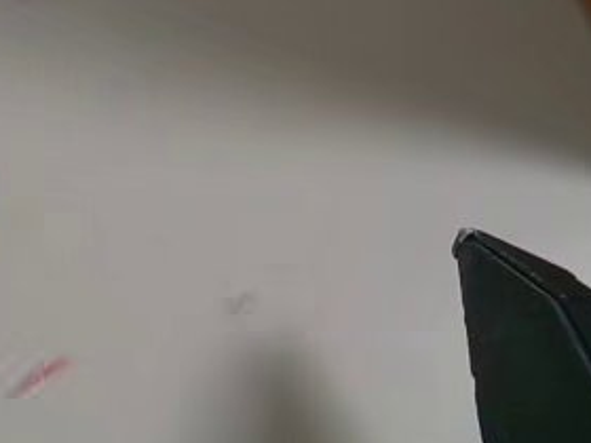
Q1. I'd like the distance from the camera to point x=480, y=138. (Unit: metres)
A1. The camera is 0.174 m from point x=480, y=138.

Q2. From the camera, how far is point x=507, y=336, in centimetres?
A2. Around 9.9 cm.

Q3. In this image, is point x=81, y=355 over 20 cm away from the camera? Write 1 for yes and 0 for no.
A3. 0

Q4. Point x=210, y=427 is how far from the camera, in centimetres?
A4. Around 12.8 cm.

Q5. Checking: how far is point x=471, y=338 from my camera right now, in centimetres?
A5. Close to 10.8 cm.

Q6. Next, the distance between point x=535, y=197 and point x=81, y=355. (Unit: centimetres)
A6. The distance is about 8.9 cm.

